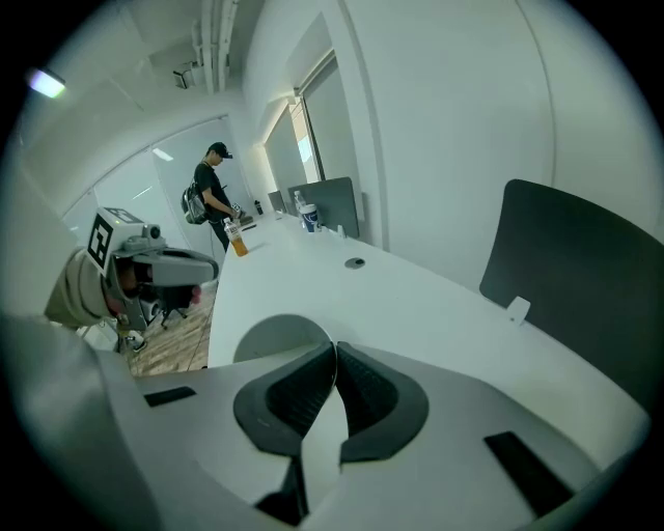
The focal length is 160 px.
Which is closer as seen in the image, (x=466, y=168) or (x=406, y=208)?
(x=466, y=168)

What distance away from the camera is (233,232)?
703mm

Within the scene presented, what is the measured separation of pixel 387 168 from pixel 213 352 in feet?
2.323

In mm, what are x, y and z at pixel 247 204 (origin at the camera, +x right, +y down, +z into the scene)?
(-1322, -939, 2037)

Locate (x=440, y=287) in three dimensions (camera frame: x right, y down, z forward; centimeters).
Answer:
(23.7, 4.5, 32.0)

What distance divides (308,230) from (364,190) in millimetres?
370

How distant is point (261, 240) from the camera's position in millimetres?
909

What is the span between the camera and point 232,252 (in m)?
0.858

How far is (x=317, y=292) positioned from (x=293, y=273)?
0.150m

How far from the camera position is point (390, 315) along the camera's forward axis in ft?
0.967

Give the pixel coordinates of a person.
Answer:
[213,191]

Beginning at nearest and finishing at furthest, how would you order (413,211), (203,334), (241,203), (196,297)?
(196,297) < (413,211) < (203,334) < (241,203)

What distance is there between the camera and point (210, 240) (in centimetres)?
190.7

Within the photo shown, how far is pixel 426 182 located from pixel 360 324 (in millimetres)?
399

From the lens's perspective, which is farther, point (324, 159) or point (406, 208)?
point (324, 159)

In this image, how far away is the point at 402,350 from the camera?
0.232 metres

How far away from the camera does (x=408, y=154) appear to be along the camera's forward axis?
1.173 ft

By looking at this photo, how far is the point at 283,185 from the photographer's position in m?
1.763

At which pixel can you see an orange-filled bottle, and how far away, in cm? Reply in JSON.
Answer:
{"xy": [239, 244], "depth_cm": 73.4}
